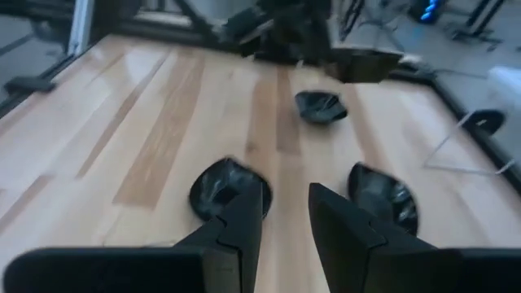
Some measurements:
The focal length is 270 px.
Query: How far in the gripper's pointing direction does the small dark glossy plate seen at column 226, row 180 lie beyond the fingertips? Use cm.
Result: About 17.4 centimeters.
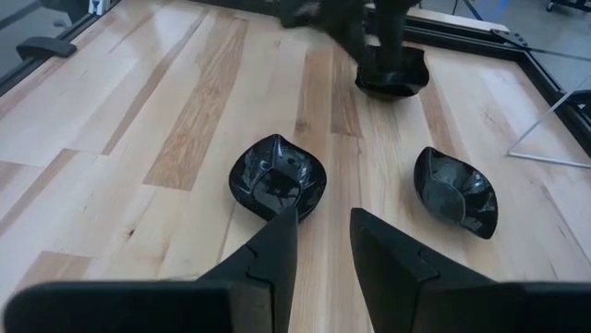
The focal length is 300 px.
Query: How far in the gripper's pointing direction does the glossy black squarish mini plate seen at column 278, row 174 lie beyond the fingertips? Use cm.
Result: About 17.4 centimeters.
